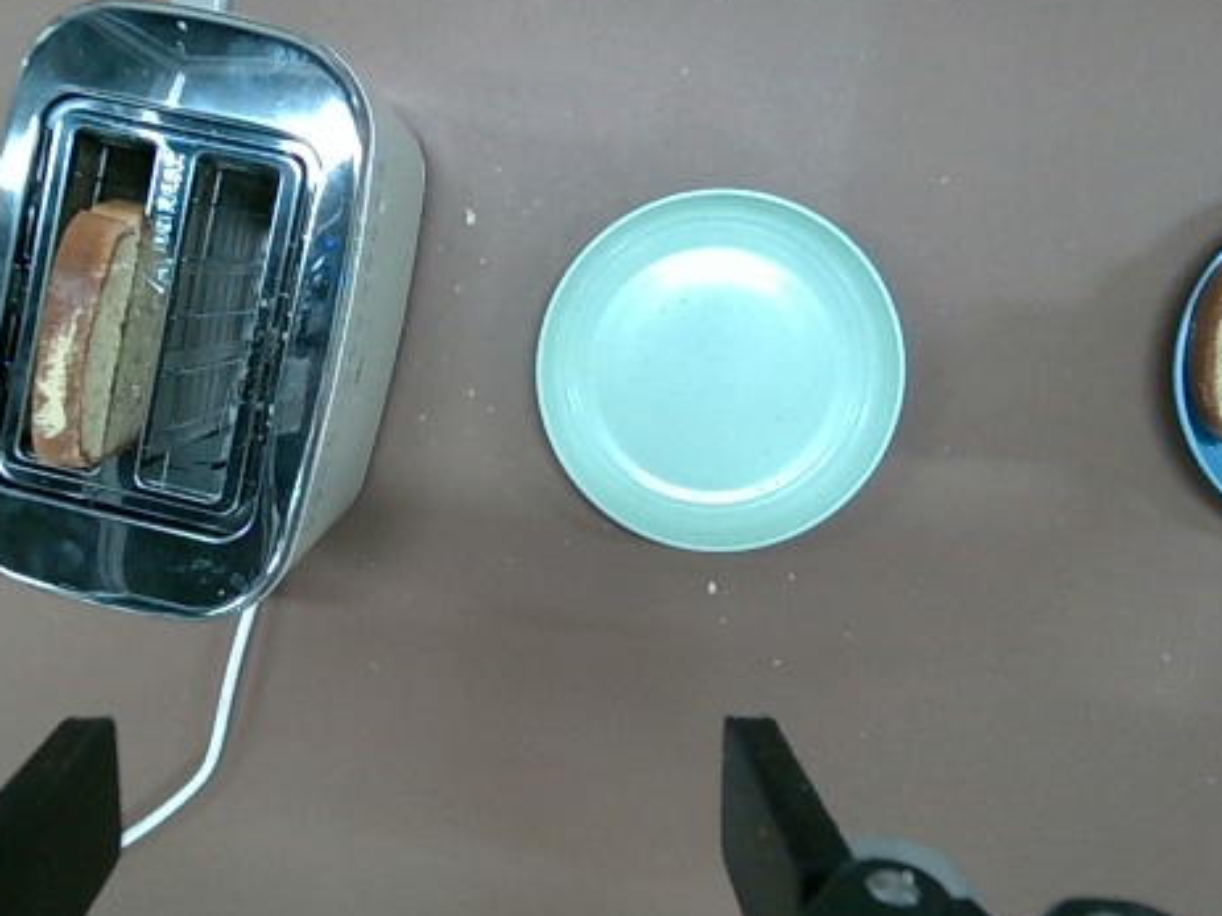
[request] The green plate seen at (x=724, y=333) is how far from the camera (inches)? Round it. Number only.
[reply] 23
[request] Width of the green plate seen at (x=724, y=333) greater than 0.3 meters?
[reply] No
